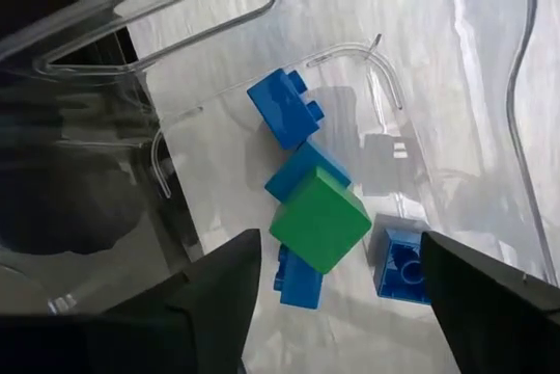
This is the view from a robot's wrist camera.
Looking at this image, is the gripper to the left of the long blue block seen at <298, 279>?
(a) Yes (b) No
(b) No

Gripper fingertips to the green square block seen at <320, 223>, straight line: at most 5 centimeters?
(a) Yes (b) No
(a) Yes

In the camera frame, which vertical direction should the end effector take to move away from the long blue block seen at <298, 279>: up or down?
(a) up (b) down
(a) up

